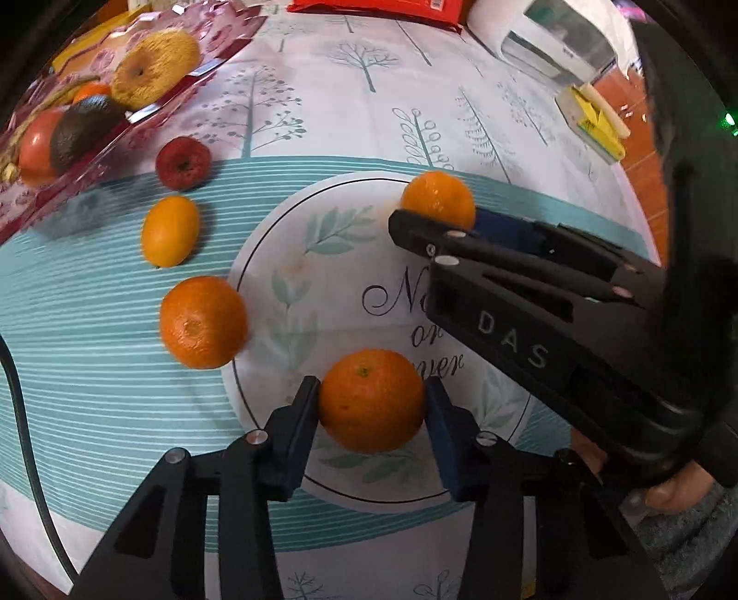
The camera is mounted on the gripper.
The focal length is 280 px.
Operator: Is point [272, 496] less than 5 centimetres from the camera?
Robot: No.
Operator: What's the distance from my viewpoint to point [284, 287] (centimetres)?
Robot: The depth is 13.9 centimetres.
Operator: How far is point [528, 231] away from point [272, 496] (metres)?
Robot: The distance is about 0.152 metres.
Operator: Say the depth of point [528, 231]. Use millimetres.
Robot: Estimated at 121 millimetres.
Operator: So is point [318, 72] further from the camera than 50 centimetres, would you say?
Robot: No.
